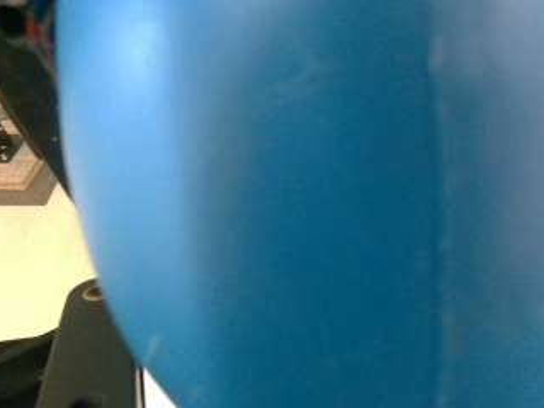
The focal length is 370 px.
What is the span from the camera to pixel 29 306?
3.333 ft

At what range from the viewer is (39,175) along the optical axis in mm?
1371

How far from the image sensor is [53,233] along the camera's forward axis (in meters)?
1.190

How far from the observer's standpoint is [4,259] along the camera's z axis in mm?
1125

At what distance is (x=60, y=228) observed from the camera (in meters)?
1.204

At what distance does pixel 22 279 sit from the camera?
1075 millimetres

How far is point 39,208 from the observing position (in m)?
1.264

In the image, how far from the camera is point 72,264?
1.111 m
